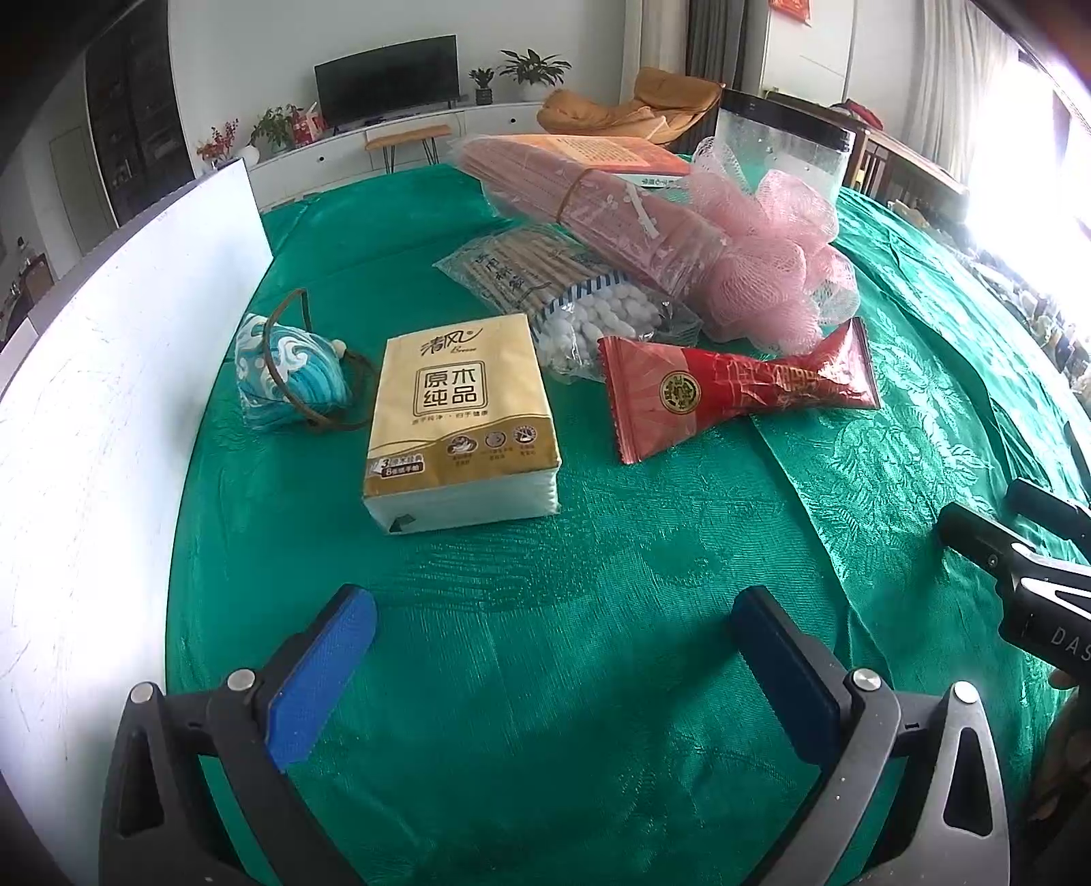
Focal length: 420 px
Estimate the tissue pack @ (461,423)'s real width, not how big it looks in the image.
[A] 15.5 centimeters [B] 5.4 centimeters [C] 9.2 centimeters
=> [B] 5.4 centimeters
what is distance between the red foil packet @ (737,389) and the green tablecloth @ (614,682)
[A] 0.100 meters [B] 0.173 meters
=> [A] 0.100 meters
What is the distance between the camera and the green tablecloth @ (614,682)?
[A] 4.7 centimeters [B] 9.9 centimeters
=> [B] 9.9 centimeters
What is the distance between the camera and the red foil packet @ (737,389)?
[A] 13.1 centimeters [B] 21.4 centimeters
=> [A] 13.1 centimeters
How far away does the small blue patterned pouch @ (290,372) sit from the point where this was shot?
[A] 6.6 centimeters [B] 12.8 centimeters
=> [B] 12.8 centimeters
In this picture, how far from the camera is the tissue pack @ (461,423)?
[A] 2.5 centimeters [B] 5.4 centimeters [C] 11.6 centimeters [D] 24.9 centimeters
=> [C] 11.6 centimeters
